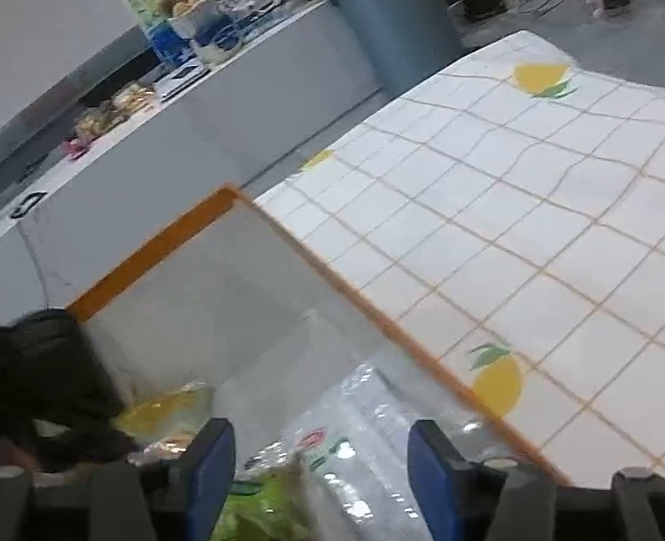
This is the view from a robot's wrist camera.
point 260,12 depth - 150.4 cm.
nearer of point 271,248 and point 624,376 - Point 624,376.
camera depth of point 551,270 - 34.2 cm.
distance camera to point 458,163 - 46.3 cm.
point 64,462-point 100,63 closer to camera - Point 64,462.
